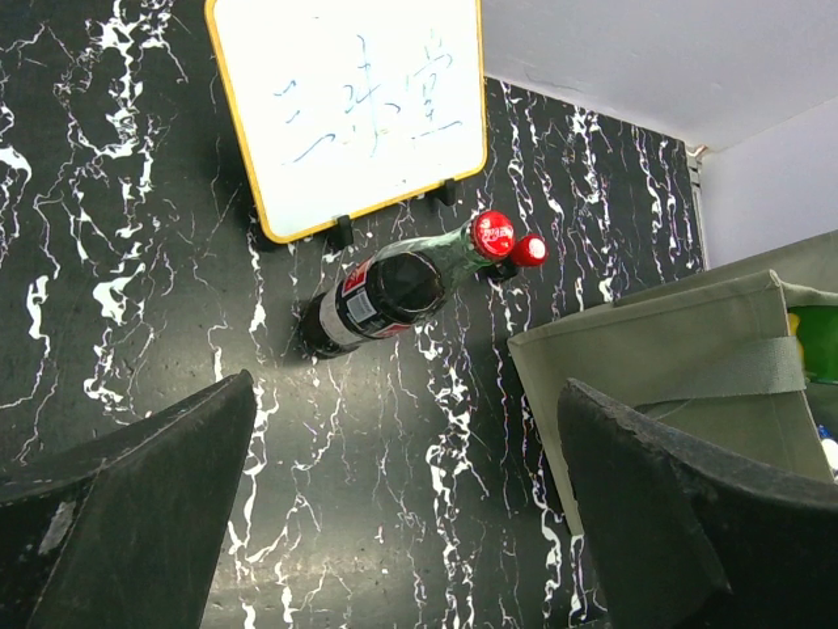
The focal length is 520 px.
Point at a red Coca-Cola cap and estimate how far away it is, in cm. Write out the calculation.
Location: (492, 235)
Edge pixels: (493, 211), (493, 258)
Apparent span = 258 − 211 = 47 px
True span ≈ 2.6 cm
Depth = focal length × true span ÷ apparent span = 520 × 2.6 ÷ 47 = 28.8 cm
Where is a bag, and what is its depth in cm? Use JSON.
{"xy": [697, 350], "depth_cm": 43.3}
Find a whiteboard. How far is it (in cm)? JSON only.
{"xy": [356, 95], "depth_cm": 48.7}
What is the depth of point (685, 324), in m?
0.438
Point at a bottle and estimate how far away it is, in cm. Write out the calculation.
Location: (397, 288)
Edge pixels: (389, 245), (425, 319)
Apparent span = √((425 − 389)² + (319 − 245)²) = 82 px
True span ≈ 5.7 cm
Depth = focal length × true span ÷ apparent span = 520 × 5.7 ÷ 82 = 36.1 cm
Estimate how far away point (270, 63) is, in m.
0.427
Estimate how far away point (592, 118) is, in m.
0.781
